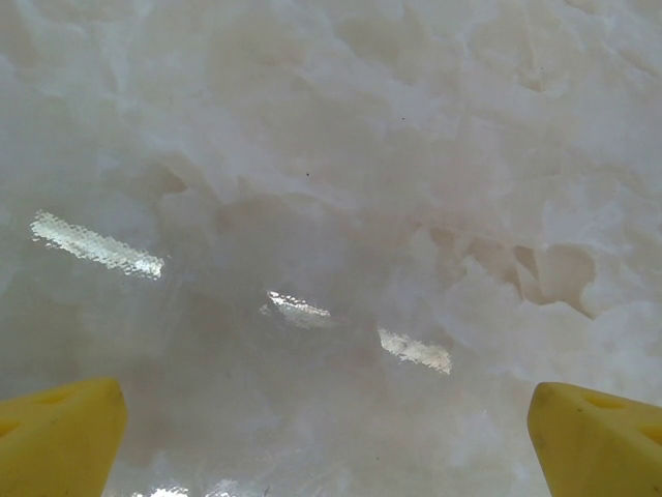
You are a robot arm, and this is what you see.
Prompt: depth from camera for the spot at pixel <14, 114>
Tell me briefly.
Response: Roughly 0.116 m.

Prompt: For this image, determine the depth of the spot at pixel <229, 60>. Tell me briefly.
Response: Around 0.132 m.

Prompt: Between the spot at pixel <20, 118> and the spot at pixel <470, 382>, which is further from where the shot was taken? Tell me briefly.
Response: Looks like the spot at pixel <470, 382>.

